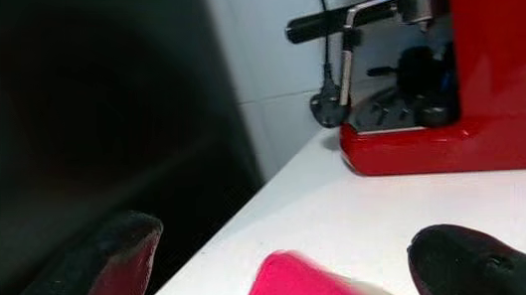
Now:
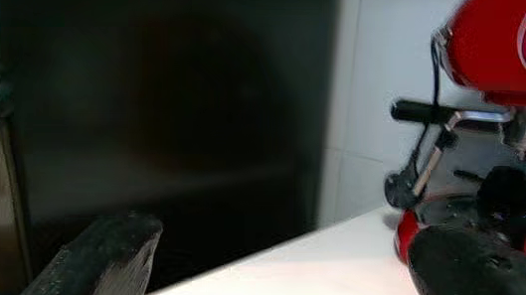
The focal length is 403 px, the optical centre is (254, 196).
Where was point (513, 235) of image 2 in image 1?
[447, 105]
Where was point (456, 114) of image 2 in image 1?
[350, 11]
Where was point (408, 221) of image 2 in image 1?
[347, 135]
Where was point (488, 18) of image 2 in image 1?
out of view
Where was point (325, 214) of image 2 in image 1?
[266, 165]
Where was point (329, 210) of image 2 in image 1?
[268, 159]
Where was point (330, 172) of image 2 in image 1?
[255, 123]
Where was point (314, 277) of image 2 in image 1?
[285, 224]
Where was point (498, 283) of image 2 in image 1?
on the gripper
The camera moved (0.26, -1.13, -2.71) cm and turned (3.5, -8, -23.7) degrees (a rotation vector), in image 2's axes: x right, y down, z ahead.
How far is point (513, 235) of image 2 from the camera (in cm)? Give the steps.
Same point in image 1: (447, 105)
Lens distortion: small
Corrected for the turn = (447, 105) rotated by (-3.5, 8, 23.7) degrees = (536, 227)
Disparity in x = 536 - 513 = 23 px
Pixels from centre = 536 - 254 = 282 px
Depth = (focal length * move right - pixels from centre * move ahead) / disparity = (403 * 0.26 - 282 * (-2.71)) / 23 = (104.78 - (-764.22)) / 23 = 869 / 23 = 37.8 cm
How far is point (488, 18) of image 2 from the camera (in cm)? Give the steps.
Same point in image 1: out of view, so can't triangulate
Depth ~ 32.7 cm
